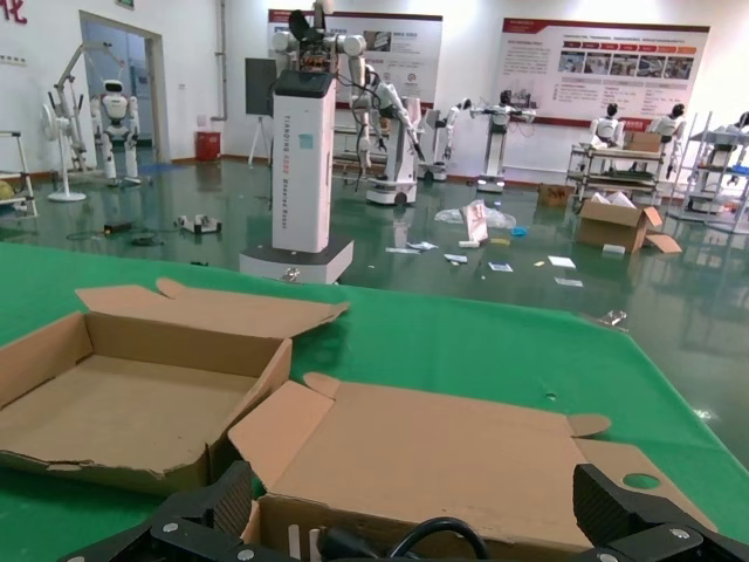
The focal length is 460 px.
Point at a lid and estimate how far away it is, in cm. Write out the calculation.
Location: (219, 310)
Opposite edges: (77, 290), (327, 323)
Size in the image = √((327 − 77)² + (323 − 290)²) = 252 px
Actual size ≈ 31.3 cm
Distance = focal length × actual size / size in the image = 460 × 31.3 / 252 = 57.1 cm
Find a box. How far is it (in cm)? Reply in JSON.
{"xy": [123, 395], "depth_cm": 45.8}
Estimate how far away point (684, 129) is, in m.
5.91
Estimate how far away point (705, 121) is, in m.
5.90
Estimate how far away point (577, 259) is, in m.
4.05
